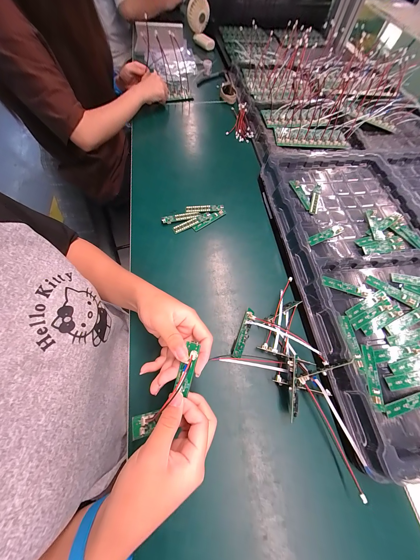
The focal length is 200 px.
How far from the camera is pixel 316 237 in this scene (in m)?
0.374

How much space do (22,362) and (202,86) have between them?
93.4 cm

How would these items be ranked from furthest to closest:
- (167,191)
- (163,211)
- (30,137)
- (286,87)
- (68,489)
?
(30,137), (286,87), (167,191), (163,211), (68,489)

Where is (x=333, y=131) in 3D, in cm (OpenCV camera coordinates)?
(33.8, -40.6, 53.6)

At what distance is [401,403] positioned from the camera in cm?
26.1

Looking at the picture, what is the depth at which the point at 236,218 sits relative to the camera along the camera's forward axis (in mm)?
437

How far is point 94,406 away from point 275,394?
0.241m

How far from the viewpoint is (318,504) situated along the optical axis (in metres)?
0.239

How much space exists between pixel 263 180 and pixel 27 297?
18.51 inches

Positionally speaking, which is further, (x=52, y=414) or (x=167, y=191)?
(x=167, y=191)

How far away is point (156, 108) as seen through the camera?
599 millimetres

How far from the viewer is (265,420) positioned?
27.8 centimetres

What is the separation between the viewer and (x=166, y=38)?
618 millimetres

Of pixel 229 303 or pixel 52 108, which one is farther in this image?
pixel 52 108

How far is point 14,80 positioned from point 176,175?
0.399 metres

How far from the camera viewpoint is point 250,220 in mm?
437

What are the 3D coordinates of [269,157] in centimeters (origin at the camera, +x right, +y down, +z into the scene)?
(13.3, -27.5, 43.9)

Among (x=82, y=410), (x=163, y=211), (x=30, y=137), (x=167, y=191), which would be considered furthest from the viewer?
(x=30, y=137)

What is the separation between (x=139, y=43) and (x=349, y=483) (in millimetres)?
1306

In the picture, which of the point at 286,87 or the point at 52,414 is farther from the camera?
the point at 286,87

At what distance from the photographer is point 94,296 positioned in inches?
9.46

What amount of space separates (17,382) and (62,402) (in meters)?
0.043

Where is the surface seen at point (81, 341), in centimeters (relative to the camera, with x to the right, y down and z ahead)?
(-13.6, 6.5, 20.7)
